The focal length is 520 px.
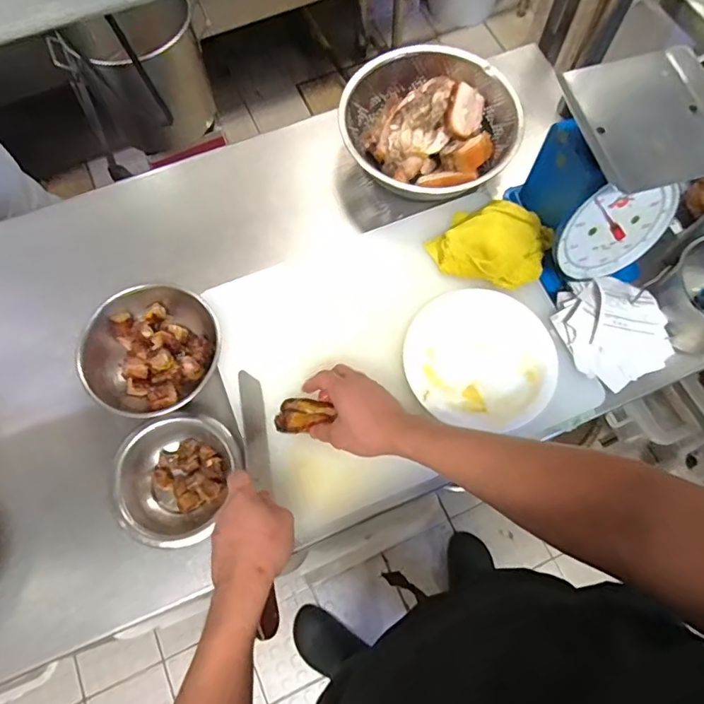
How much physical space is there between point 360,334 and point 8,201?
0.791 metres

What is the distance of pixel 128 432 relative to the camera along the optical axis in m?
0.677

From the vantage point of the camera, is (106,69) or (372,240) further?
(106,69)

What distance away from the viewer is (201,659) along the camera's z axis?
0.412m

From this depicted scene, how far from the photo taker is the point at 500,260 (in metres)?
0.690

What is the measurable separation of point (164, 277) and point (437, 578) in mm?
1023

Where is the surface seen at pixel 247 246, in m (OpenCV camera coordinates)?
(-0.155, -0.157, 0.778)

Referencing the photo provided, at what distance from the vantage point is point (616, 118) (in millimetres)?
551

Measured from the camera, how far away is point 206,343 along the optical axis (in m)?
0.665

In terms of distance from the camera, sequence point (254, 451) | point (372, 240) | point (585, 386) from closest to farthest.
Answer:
1. point (254, 451)
2. point (585, 386)
3. point (372, 240)

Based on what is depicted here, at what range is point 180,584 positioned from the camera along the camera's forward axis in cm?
61.7

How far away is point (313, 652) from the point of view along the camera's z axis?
1275mm

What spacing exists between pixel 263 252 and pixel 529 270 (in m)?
0.374

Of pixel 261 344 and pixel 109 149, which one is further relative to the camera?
pixel 109 149

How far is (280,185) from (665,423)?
978 millimetres

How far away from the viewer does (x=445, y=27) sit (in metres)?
1.990

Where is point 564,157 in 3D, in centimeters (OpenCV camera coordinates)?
(25.9, -23.7, 63.8)

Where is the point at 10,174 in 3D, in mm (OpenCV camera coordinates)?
(-665, -346, 1018)

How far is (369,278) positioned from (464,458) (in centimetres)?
32.1

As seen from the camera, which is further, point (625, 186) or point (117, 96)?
point (117, 96)

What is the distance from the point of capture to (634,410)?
1.184 metres

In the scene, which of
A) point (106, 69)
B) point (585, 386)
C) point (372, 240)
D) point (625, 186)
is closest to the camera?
point (625, 186)

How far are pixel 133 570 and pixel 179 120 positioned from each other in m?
1.185
